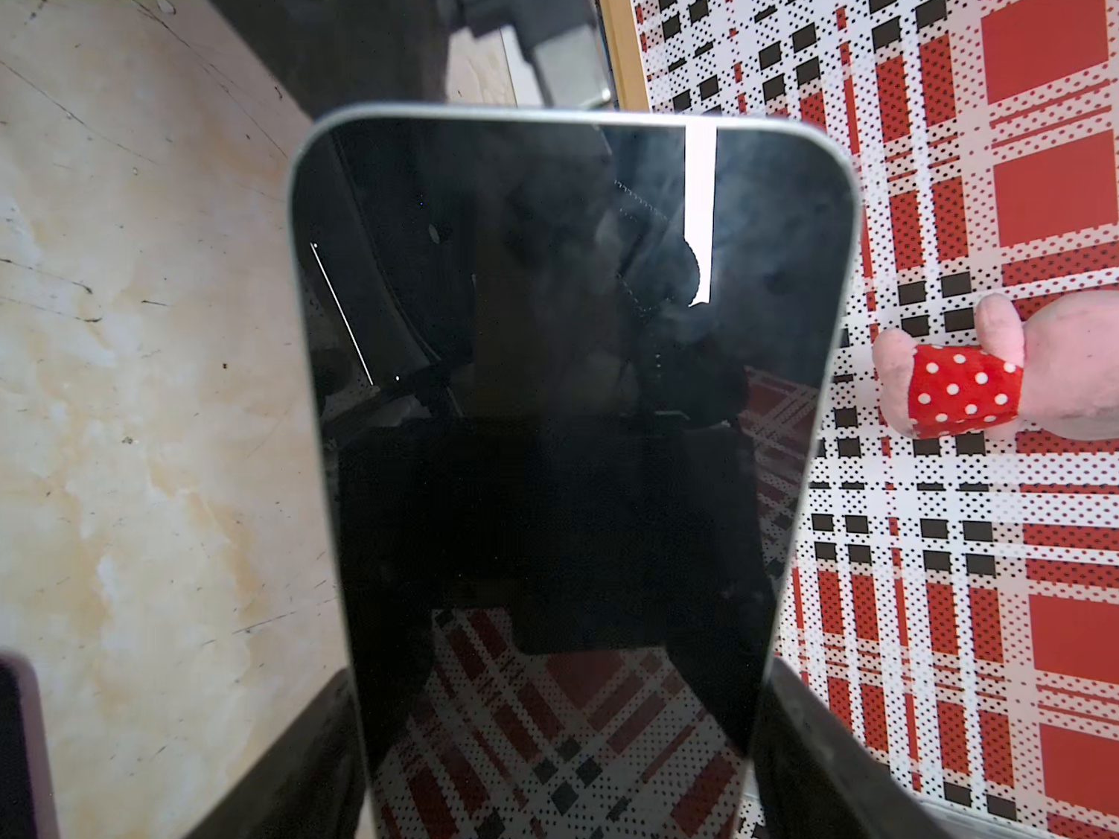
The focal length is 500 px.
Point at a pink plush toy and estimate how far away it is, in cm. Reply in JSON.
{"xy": [1096, 369], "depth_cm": 34.0}
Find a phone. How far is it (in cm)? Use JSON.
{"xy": [575, 283], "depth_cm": 7.0}
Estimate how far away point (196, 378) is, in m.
0.217
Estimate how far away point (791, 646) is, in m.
0.596
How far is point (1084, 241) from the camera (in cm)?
40.6
